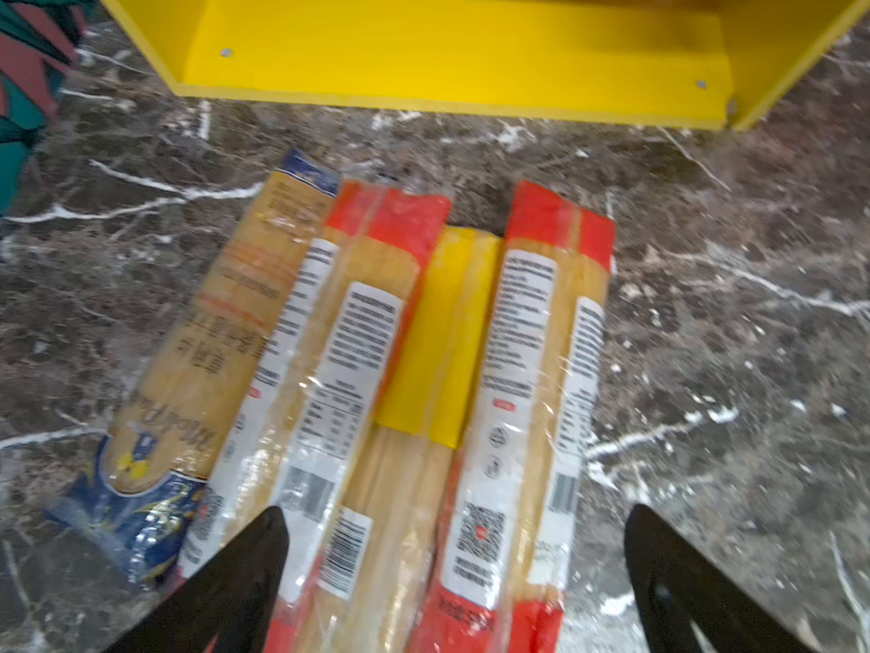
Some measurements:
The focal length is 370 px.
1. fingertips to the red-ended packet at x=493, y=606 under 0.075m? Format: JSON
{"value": false}
